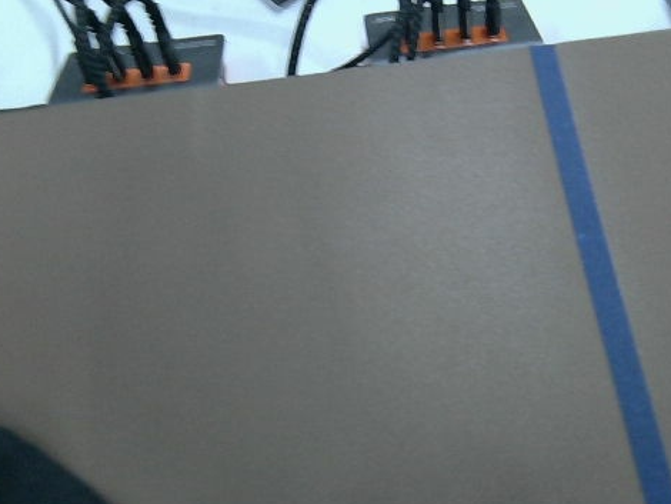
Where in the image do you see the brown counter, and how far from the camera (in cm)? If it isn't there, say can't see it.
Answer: x=340, y=286, 23.0 centimeters
